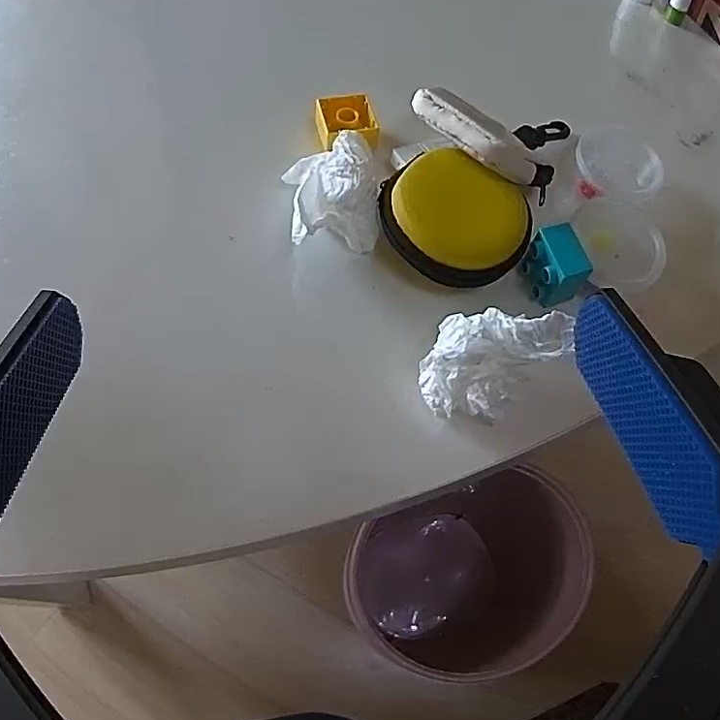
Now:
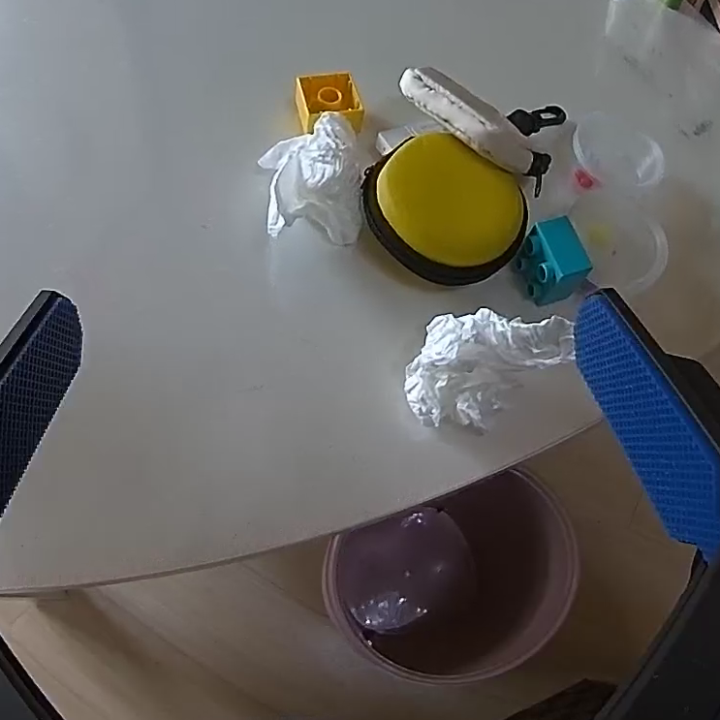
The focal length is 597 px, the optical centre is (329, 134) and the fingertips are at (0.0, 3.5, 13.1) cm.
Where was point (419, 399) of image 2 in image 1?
[432, 392]
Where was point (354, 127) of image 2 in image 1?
[370, 144]
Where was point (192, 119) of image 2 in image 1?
[216, 140]
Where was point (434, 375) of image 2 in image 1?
[446, 368]
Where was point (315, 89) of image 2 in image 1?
[333, 110]
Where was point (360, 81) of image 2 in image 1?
[375, 102]
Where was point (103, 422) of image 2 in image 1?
[116, 423]
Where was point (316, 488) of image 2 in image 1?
[327, 481]
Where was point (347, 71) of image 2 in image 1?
[363, 93]
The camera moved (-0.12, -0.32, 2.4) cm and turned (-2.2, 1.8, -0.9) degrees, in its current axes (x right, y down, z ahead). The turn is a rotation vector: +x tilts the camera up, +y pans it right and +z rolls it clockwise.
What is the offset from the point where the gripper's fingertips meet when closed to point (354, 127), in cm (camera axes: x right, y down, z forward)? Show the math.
In image 1: (370, 144)
Lens distortion: small
Without the rotation = (370, 144) rotated by (2.2, -1.8, 0.9) degrees = (351, 122)
Shift in y = 122 − 127 = -5 px, too small to triangulate
Depth by eye ≈ 32.9 cm
Right of the camera = (x − centre x) × depth / focal length = (354 − 329) × 32.9 / 597 = 1.4 cm
Down from the camera = (y − centre y) × depth / focal length = (127 − 134) × 32.9 / 597 = -0.4 cm
From the fingertips = (right, down, depth) − fingertips = (1.4, -0.4, 32.9) − (0.0, 3.5, 13.1) = (1.4, -3.9, 19.8) cm
Is that point where the fingertips would close? no
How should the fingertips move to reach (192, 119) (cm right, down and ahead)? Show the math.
In image 1: (216, 140)
Lens distortion: small
Without the rotation = (216, 140) rotated by (2.2, -1.8, 0.9) degrees = (196, 115)
Shift in x = 196 − 192 = 4 px, too small to triangulate
Depth by eye ≈ 34.2 cm
Right of the camera ≈ -8.0 cm
Down from the camera ≈ -0.9 cm
From the fingertips = (right, down, depth) − fingertips = (-8.0, -0.9, 34.2) − (0.0, 3.5, 13.1) = (-8.0, -4.4, 21.1) cm
Is that point where the fingertips would close? no
